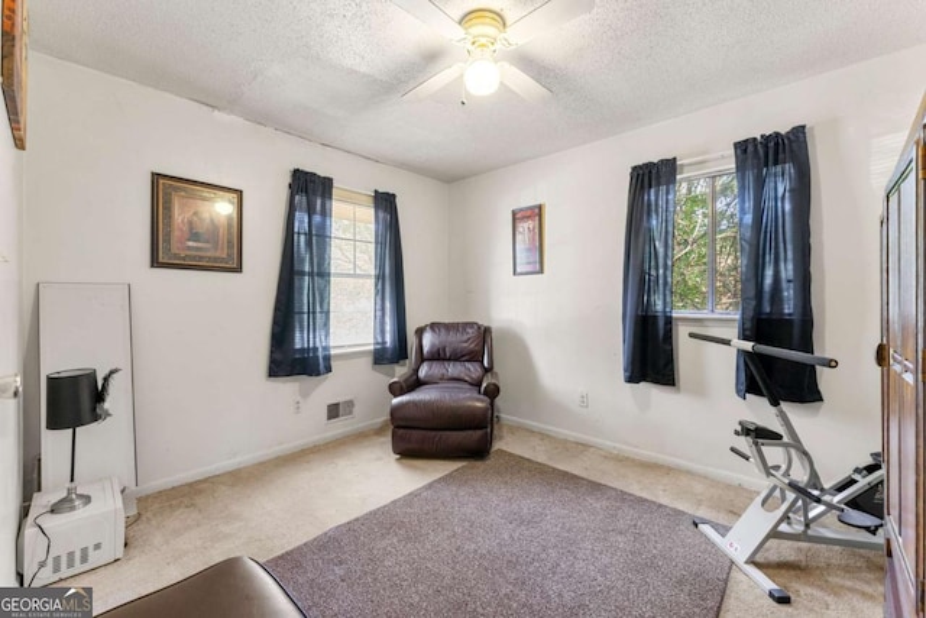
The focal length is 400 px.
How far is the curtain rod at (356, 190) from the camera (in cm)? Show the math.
Edge pixels: (333, 186), (373, 194)
Real span ≈ 36.8 cm
Span in pixels = sqrt((373 - 333)^2 + (194 - 186)^2) = 41 px
Depth = focal length * real span / span in pixels = 400 * 36.8 / 41 = 359.0 cm
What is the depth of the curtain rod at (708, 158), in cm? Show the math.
Edge pixels: (677, 162), (733, 153)
Real span ≈ 38.8 cm
Span in pixels = sqrt((733 - 677)^2 + (162 - 153)^2) = 57 px
Depth = focal length * real span / span in pixels = 400 * 38.8 / 57 = 272.3 cm
